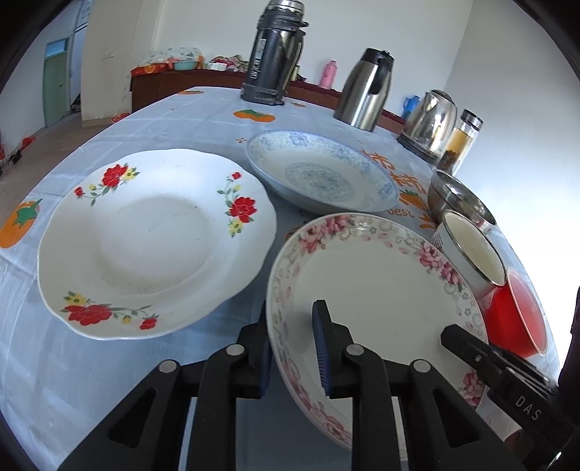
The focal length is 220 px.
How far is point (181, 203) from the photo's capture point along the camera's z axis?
0.165 metres

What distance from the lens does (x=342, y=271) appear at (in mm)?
153

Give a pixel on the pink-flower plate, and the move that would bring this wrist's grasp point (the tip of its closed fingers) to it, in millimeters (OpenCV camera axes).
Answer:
(376, 286), offset (63, -7, 25)

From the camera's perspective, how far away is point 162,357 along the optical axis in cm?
9.3

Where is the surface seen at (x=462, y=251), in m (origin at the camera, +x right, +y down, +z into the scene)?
(0.145, 0.001, 0.149)

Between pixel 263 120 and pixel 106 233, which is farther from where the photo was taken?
pixel 263 120

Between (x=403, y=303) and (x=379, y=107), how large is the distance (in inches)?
23.11

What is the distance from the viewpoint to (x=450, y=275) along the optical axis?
0.157 metres

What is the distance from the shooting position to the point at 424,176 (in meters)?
0.421

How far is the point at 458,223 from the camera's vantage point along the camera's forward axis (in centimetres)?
20.9

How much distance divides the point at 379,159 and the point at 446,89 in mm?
2806

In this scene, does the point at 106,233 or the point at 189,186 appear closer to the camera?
the point at 106,233

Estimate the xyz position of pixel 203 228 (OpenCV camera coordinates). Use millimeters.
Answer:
(-65, -15, 154)

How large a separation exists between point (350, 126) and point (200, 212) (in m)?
0.525

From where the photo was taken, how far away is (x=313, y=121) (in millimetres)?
462

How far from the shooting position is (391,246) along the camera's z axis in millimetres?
176

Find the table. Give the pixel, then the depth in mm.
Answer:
[174, 120], 308 mm

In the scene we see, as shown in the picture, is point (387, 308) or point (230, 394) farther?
point (387, 308)

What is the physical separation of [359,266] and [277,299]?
7.9cm
